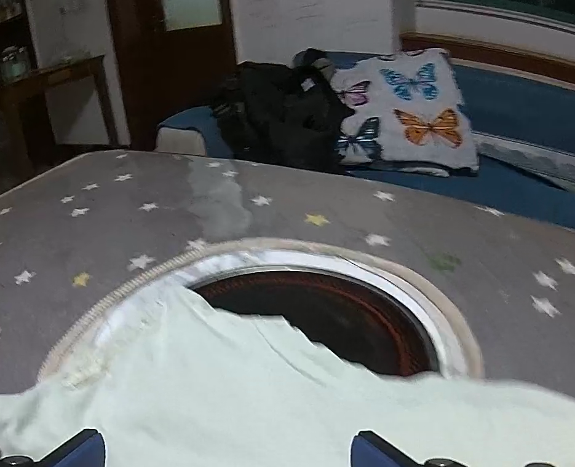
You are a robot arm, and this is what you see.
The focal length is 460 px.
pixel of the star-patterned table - (12, 245)
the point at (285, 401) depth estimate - 270 mm
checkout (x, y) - Not in view
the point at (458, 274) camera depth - 396 mm
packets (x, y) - Not in the image
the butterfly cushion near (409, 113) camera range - 1521 mm
